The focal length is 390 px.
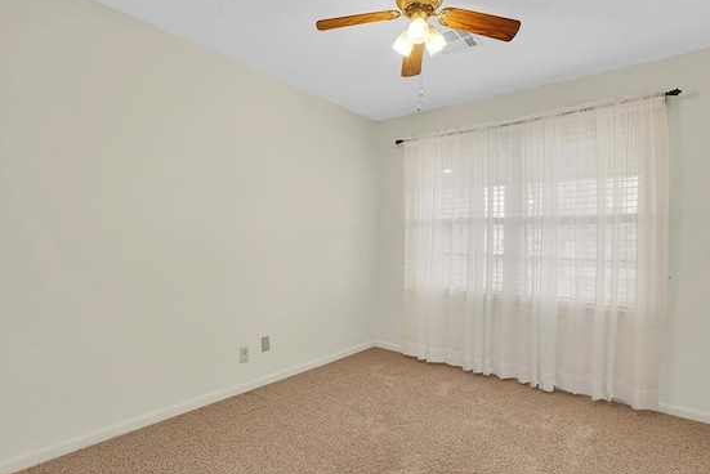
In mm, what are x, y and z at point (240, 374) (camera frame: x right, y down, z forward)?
(-858, 1033, 2962)

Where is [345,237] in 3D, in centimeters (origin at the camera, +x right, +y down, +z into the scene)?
(-8, 1, 389)

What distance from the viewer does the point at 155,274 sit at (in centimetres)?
250

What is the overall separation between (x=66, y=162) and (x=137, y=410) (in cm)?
148

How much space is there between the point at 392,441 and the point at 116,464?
1447 millimetres

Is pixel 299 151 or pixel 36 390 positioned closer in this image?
pixel 36 390

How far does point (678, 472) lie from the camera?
1.90 meters

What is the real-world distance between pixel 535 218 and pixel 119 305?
2.97 meters

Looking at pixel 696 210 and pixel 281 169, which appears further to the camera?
pixel 281 169

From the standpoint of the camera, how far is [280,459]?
6.74 ft

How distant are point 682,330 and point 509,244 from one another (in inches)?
49.7

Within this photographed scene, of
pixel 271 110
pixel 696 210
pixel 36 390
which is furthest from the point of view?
pixel 271 110

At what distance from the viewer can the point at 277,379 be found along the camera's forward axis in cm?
320

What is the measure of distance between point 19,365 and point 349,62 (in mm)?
2632

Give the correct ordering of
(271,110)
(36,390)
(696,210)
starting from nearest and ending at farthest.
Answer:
(36,390) < (696,210) < (271,110)

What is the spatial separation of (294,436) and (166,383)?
0.92 meters

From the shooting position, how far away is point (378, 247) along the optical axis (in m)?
4.22

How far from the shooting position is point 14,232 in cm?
198

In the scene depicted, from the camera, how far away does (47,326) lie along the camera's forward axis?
207 centimetres

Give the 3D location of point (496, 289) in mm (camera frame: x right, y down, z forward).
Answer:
(1217, 448, 3308)

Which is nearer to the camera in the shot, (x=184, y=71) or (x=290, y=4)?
(x=290, y=4)

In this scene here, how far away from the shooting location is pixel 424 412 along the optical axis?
2605 mm

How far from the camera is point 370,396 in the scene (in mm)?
2891
